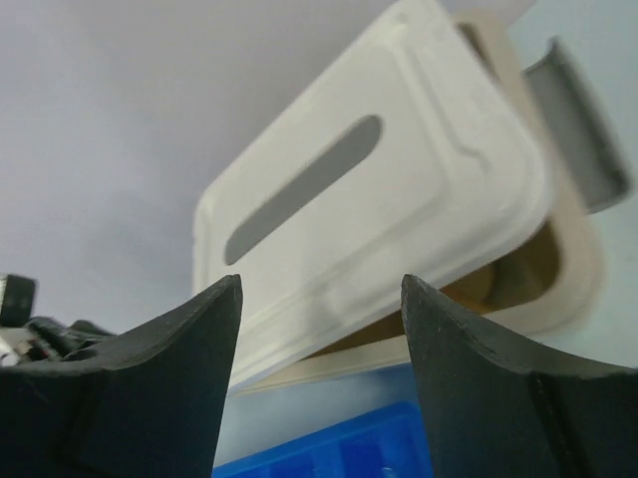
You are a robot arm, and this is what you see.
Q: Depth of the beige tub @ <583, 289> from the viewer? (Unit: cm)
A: 14.9 cm
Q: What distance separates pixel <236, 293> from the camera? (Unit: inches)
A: 5.6 in
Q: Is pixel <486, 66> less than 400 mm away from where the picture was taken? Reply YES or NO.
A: YES
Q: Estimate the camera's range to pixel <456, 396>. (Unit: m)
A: 0.090 m
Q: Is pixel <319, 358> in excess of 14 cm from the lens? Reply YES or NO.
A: YES
